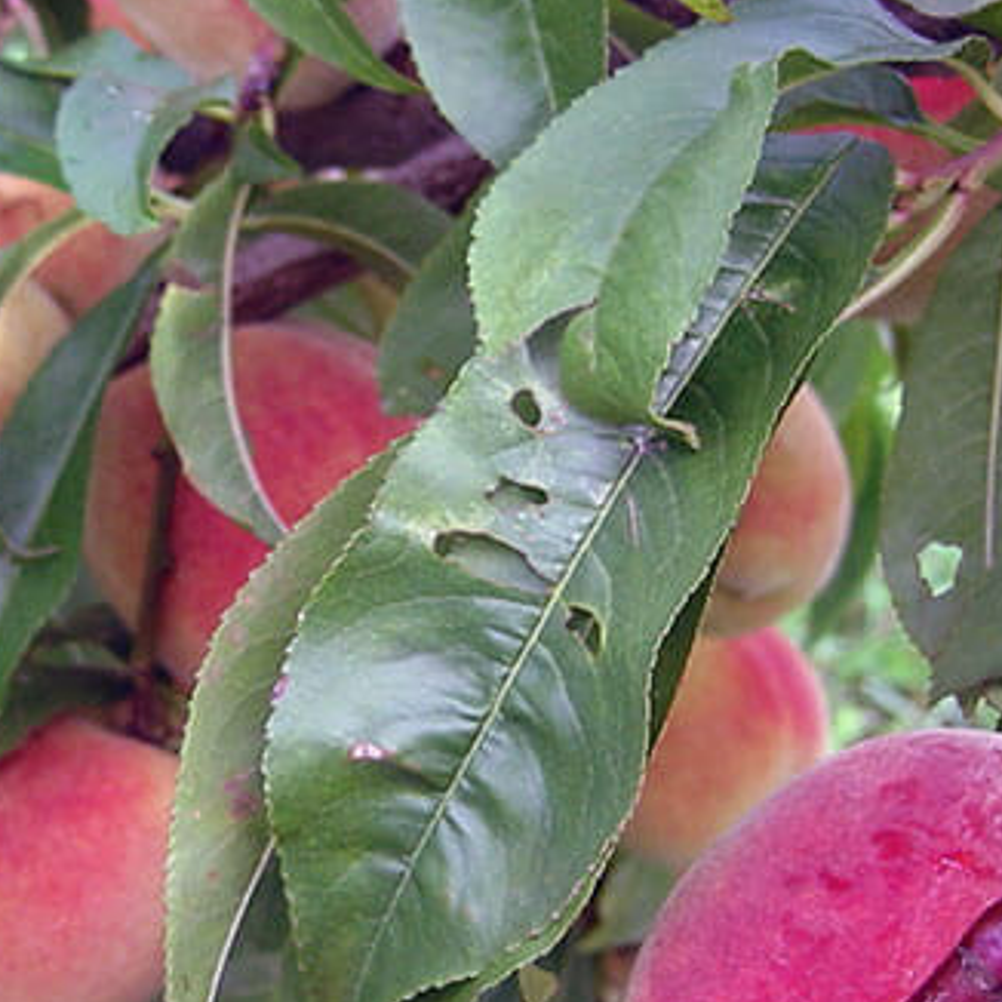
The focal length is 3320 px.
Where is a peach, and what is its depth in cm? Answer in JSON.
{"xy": [871, 945], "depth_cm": 41.0}
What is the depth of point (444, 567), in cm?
40.2
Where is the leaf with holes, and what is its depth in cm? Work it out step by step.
Position in the image: (524, 625)
Edge pixels: (308, 982), (831, 139)
Size in pixels = √((831 - 308)² + (982 - 139)²) = 992 px
Physical size ≈ 11.9 cm
Distance = focal length · physical size / size in pixels = 3320 · 11.9 / 992 = 39.8 cm
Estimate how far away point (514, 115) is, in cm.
45.5
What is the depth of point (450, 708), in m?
0.399
